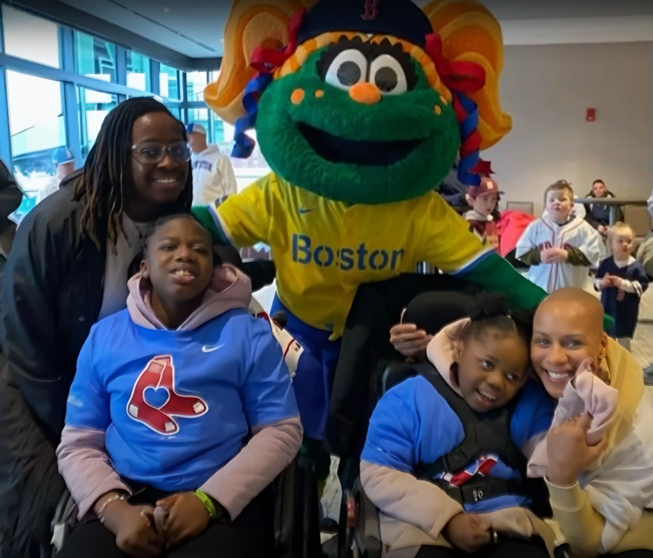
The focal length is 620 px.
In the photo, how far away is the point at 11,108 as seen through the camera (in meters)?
5.40

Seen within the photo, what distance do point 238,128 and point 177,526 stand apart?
944 mm

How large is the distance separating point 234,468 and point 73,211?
658mm

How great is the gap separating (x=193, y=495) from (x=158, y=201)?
2.18 ft

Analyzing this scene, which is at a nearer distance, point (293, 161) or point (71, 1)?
point (293, 161)

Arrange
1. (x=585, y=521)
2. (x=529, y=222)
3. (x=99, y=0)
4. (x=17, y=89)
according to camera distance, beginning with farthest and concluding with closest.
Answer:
(x=17, y=89), (x=529, y=222), (x=99, y=0), (x=585, y=521)

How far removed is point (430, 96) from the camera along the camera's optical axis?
4.58 ft

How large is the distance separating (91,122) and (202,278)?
1.83m

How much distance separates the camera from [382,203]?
146 centimetres

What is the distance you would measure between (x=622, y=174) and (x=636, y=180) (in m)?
0.17

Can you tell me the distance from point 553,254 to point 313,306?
6.48 ft

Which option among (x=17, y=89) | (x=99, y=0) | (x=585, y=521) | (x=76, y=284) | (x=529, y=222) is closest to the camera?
(x=585, y=521)

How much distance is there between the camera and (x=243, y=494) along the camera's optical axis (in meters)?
1.16

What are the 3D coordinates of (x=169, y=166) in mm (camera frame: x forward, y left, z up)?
(1399, 355, 254)

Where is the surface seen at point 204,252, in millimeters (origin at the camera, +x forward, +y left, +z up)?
(1305, 256, 56)

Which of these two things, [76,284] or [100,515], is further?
[76,284]

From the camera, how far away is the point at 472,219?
116 inches

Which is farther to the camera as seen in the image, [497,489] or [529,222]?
[529,222]

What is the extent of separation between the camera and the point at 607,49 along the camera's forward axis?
16.0 feet

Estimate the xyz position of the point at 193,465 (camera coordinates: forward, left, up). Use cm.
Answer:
(120, 26, -36)

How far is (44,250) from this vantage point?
4.29 ft

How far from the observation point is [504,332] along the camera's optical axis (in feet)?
3.96

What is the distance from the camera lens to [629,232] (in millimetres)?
3479
